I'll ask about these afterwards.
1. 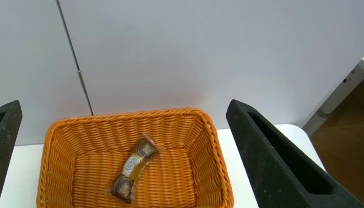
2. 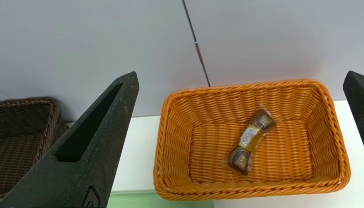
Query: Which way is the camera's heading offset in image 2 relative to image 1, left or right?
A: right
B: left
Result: B
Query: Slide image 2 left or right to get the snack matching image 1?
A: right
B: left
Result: B
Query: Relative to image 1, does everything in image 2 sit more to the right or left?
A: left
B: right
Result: B
